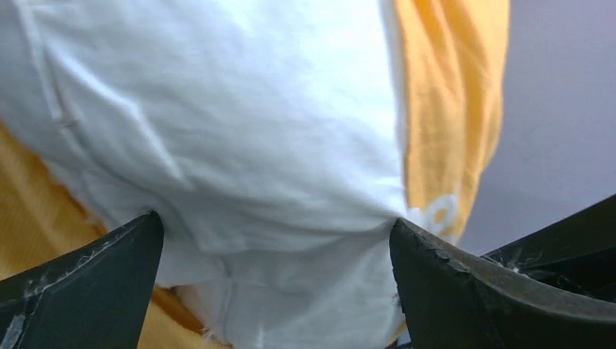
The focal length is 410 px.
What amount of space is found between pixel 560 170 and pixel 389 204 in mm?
749

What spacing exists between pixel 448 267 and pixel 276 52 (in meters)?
0.075

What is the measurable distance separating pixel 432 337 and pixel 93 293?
0.280ft

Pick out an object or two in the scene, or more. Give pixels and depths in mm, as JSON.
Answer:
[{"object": "pillow", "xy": [217, 109], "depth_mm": 113}]

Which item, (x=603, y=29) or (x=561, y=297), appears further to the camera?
(x=603, y=29)

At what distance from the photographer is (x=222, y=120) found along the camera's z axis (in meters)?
0.114

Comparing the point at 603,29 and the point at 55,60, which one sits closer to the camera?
the point at 55,60

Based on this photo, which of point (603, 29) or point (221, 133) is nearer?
point (221, 133)

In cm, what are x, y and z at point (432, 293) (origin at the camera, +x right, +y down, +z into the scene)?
(3.2, 3.1, 10.7)

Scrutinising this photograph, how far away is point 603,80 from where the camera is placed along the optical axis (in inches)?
27.81

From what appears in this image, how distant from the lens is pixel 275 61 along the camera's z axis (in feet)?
0.388

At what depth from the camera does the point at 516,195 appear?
31.57 inches

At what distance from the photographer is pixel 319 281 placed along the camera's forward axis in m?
0.157

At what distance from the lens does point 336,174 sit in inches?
5.11

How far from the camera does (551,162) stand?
763 millimetres

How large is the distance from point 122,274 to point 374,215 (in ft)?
0.267

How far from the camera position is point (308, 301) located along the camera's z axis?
163 mm

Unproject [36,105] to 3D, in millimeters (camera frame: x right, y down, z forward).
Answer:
(-75, -19, 106)
